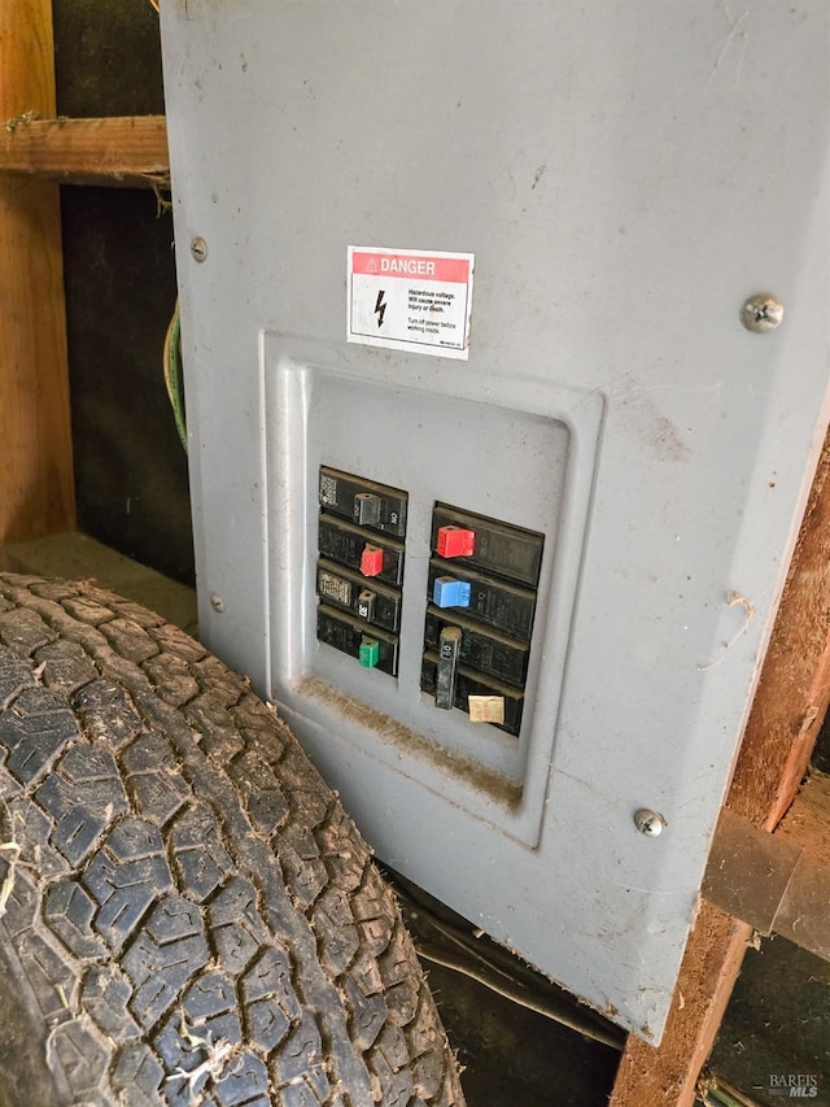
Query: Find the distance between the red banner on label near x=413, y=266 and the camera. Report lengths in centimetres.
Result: 56.9 centimeters.
